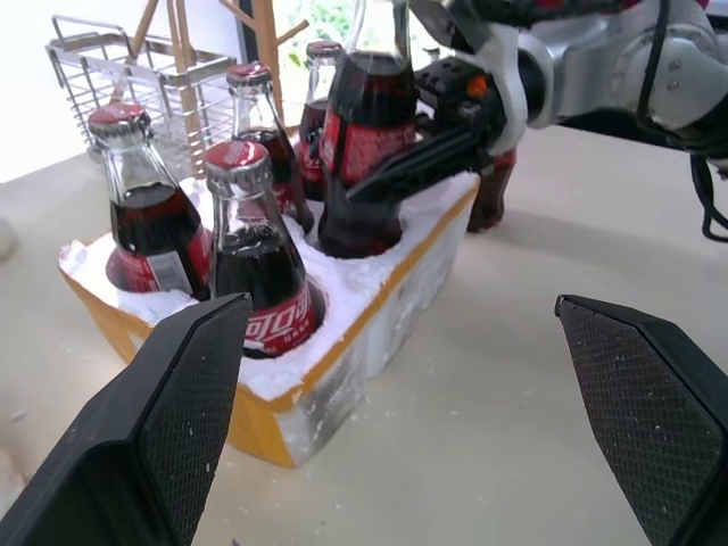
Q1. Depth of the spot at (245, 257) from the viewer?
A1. From the lens, the spot at (245, 257) is about 20.4 cm away.

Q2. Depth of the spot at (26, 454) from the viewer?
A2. From the lens, the spot at (26, 454) is about 27.7 cm away.

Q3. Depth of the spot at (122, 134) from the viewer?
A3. From the lens, the spot at (122, 134) is about 21.7 cm away.

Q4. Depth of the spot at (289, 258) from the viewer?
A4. From the lens, the spot at (289, 258) is about 21.7 cm away.

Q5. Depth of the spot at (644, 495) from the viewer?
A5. From the lens, the spot at (644, 495) is about 7.2 cm away.

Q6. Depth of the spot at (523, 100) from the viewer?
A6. From the lens, the spot at (523, 100) is about 24.7 cm away.

